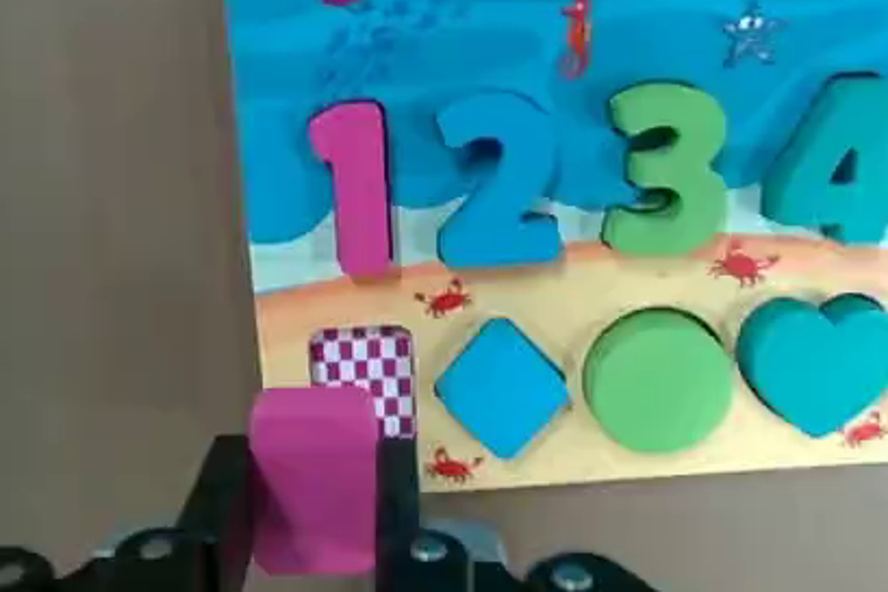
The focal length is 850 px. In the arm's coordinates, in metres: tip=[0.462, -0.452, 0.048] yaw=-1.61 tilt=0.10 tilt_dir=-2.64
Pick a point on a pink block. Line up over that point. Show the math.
Pink block: at (311, 436)
Spot straight below the gripper: (317, 482)
Error right in the picture ≈ -0.001 m
Error up in the picture ≈ 0.013 m
Picture right, in the arm's axes = (cos(yaw), sin(yaw)) = (cos(-1.61), sin(-1.61)) = (-0.039, -0.999)
Picture up, in the arm's axes = (-sin(yaw), cos(yaw)) = (0.999, -0.039)
Move = error right × picture right + error up × picture up = -0.001 × (-0.039, -0.999) + 0.013 × (0.999, -0.039) = (0.013, 0.000) m
Target = tip + move = (0.462, -0.452) + (0.013, 0.000) = (0.475, -0.452) m
Length of the move = √(0.013² + 0.000²) = 0.013 m
Lined up to begin with (within 0.02 m)? 0.013 < 0.02, so yes
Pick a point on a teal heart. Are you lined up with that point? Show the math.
Teal heart: at (819, 365)
Spot straight below the gripper: (317, 482)
Error right in the picture ≈ 0.119 m
Error up in the picture ≈ 0.003 m
Picture right, in the arm's axes = (cos(yaw), sin(yaw)) = (cos(-1.61), sin(-1.61)) = (-0.039, -0.999)
Picture up, in the arm's axes = (-sin(yaw), cos(yaw)) = (0.999, -0.039)
Move = error right × picture right + error up × picture up = 0.119 × (-0.039, -0.999) + 0.003 × (0.999, -0.039) = (-0.002, -0.119) m
Target = tip + move = (0.462, -0.452) + (-0.002, -0.119) = (0.460, -0.571) m
Length of the move = √((-0.002)² + (-0.119)²) = 0.119 m
Lined up (within 0.02 m)? 0.119 ≥ 0.02, so no
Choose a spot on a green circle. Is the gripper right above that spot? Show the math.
Green circle: at (658, 376)
Spot straight below the gripper: (317, 482)
Error right in the picture ≈ 0.080 m
Error up in the picture ≈ 0.001 m
Picture right, in the arm's axes = (cos(yaw), sin(yaw)) = (cos(-1.61), sin(-1.61)) = (-0.039, -0.999)
Picture up, in the arm's axes = (-sin(yaw), cos(yaw)) = (0.999, -0.039)
Move = error right × picture right + error up × picture up = 0.080 × (-0.039, -0.999) + 0.001 × (0.999, -0.039) = (-0.002, -0.080) m
Target = tip + move = (0.462, -0.452) + (-0.002, -0.080) = (0.460, -0.532) m
Length of the move = √((-0.002)² + (-0.080)²) = 0.080 m
Lined up (within 0.02 m)? 0.080 ≥ 0.02, so no
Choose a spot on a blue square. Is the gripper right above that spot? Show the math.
Blue square: at (500, 387)
Spot straight below the gripper: (317, 482)
Error right in the picture ≈ 0.042 m
Error up in the picture ≈ -0.001 m
Picture right, in the arm's axes = (cos(yaw), sin(yaw)) = (cos(-1.61), sin(-1.61)) = (-0.039, -0.999)
Picture up, in the arm's axes = (-sin(yaw), cos(yaw)) = (0.999, -0.039)
Move = error right × picture right + error up × picture up = 0.042 × (-0.039, -0.999) + (-0.001) × (0.999, -0.039) = (-0.003, -0.042) m
Target = tip + move = (0.462, -0.452) + (-0.003, -0.042) = (0.459, -0.494) m
Length of the move = √((-0.003)² + (-0.042)²) = 0.042 m
Lined up (within 0.02 m)? 0.042 ≥ 0.02, so no
